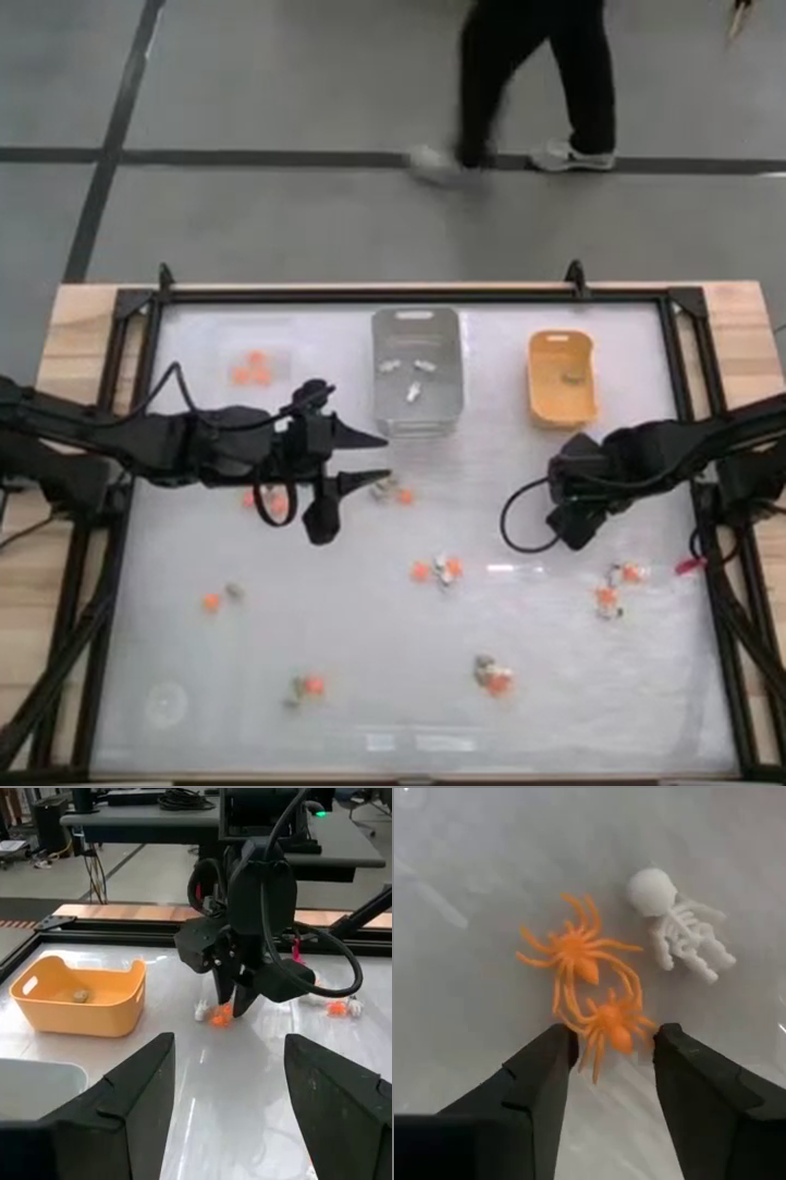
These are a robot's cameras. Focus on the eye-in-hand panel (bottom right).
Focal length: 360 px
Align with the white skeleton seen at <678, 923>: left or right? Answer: I'd say right.
